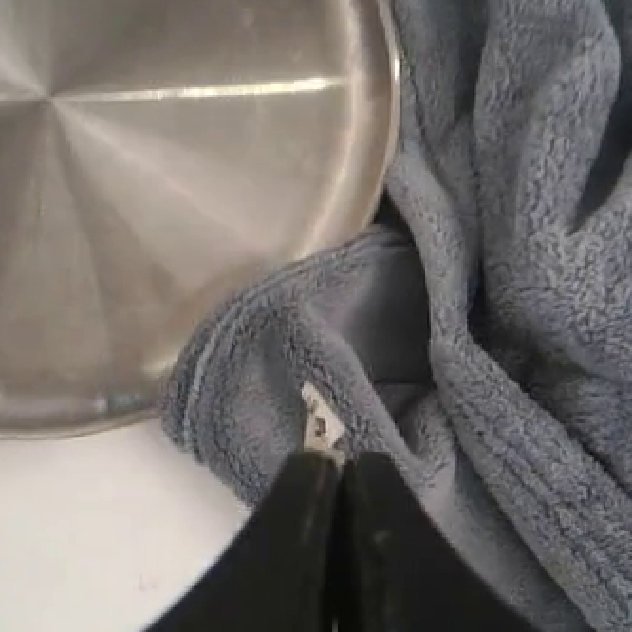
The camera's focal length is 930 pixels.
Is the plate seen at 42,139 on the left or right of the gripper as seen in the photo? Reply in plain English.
That's left.
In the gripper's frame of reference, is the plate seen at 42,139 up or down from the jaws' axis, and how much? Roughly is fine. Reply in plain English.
I'd say 11 mm up.
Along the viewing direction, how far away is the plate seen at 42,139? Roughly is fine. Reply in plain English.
Maybe 345 mm.
